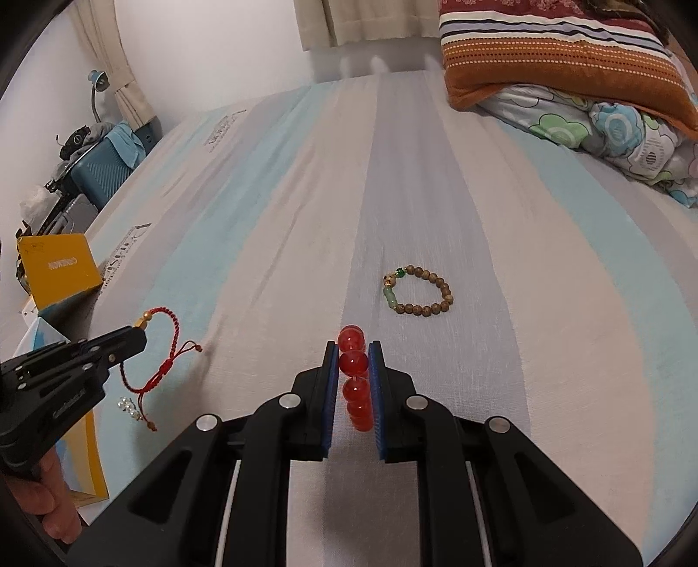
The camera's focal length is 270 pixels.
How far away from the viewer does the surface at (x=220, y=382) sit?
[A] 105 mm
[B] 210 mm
B
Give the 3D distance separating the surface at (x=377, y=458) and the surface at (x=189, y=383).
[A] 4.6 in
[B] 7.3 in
B
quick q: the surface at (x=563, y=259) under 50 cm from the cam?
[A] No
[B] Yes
B
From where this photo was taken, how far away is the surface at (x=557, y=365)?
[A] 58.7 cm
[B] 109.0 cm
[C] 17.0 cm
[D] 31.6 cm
C
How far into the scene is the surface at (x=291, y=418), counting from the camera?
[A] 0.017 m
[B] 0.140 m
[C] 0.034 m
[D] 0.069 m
D
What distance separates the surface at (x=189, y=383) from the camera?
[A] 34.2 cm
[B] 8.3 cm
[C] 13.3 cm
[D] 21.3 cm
D
